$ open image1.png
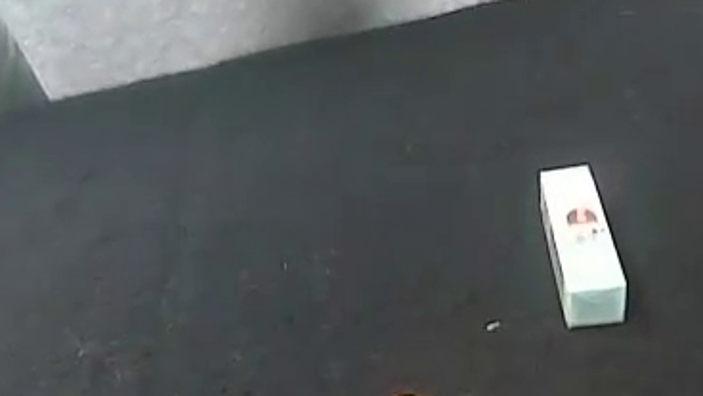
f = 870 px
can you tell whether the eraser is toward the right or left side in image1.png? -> right
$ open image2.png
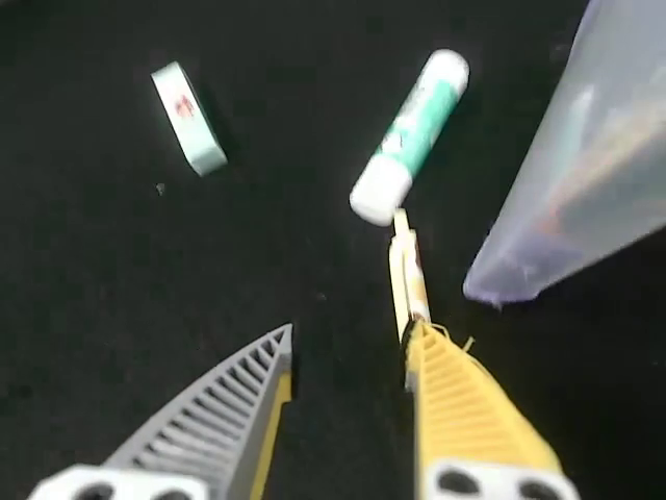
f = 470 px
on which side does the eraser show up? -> left
